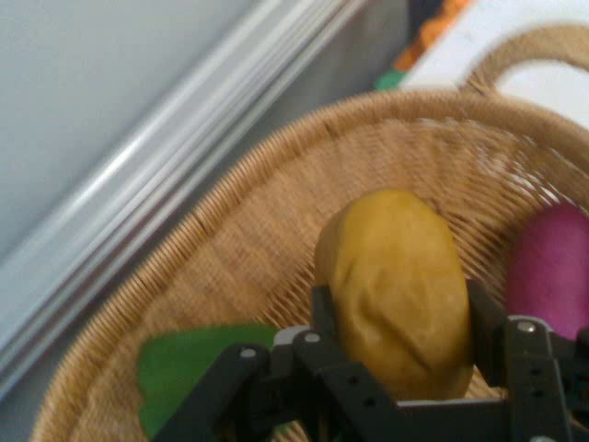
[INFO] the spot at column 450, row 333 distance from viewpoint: 159 millimeters.
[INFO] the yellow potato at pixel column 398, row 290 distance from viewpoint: 163 millimeters.
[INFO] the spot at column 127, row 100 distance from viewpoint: 500 millimeters.
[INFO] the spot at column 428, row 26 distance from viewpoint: 722 millimeters.
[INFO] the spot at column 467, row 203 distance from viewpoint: 350 millimeters.
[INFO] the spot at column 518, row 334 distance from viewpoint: 136 millimeters.
